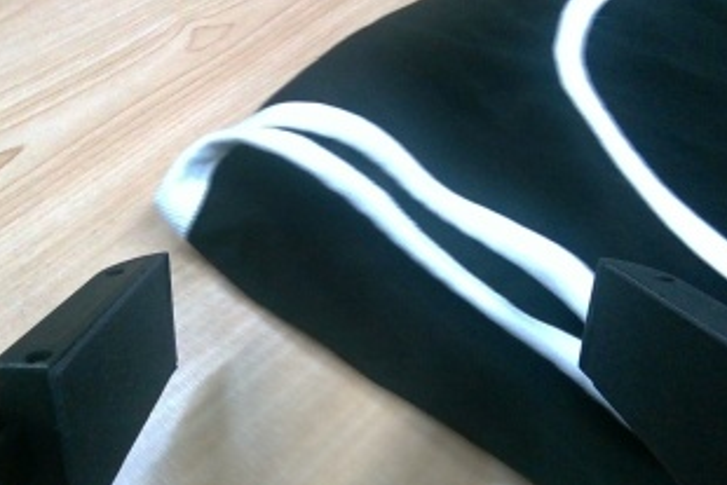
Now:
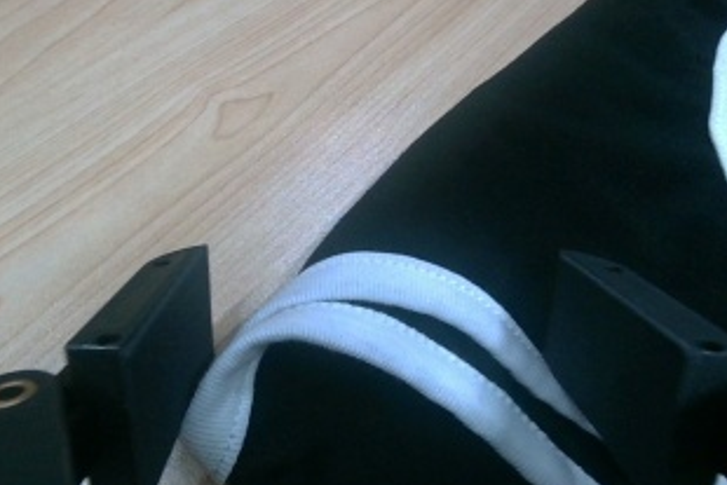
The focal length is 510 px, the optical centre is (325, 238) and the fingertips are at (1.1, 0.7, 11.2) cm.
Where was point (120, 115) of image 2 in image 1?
[115, 33]
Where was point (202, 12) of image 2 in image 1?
out of view
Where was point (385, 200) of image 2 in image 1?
[318, 73]
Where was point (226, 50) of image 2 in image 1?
out of view
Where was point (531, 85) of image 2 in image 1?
[428, 18]
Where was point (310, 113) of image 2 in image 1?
[263, 37]
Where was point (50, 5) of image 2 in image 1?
out of view
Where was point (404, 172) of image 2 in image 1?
[332, 58]
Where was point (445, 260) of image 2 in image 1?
[355, 108]
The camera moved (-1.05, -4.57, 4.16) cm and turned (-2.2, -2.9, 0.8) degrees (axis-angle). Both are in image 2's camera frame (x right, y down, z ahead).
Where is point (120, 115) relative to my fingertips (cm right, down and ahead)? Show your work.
Same point in image 1: (115, 33)
Lens distortion: small
Without the rotation = (115, 33) rotated by (2.2, 2.9, -0.8) degrees = (139, 17)
Shift in y = 17 - 115 = -98 px
Pixels from centre = 17 - 238 = -221 px
Depth = (focal length * move down - pixels from centre * move ahead) / shift = (510 * (-4.57) - (-221) * 4.16) / (-98) = (-2330.7 - (-919.36)) / (-98) = -1411.34 / (-98) = 14.4 cm
Right of the camera = (x - centre x) * depth / focal length = (120 - 325) * 14.4 / 510 = -5.8 cm
Down from the camera = (y - centre y) * depth / focal length = (115 - 238) * 14.4 / 510 = -3.5 cm
Offset = (right, down, depth) - fingertips = (-5.8, -3.5, 14.4) - (1.1, 0.7, 11.2) = (-6.9, -4.2, 3.2) cm
Is that point where the fingertips would close? no
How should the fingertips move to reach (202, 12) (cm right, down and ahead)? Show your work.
Same point in image 1: out of view, so can't triangulate
Estimated depth ≈ 16.4 cm
Right of the camera = (x - centre x) * depth / focal length = (202 - 325) * 16.4 / 510 = -4.0 cm
Down from the camera = (y - centre y) * depth / focal length = (12 - 238) * 16.4 / 510 = -7.3 cm
Offset = (right, down, depth) - fingertips = (-4.0, -7.3, 16.4) - (1.1, 0.7, 11.2) = (-5.1, -8.0, 5.2) cm
Is that point where the fingertips would close? no
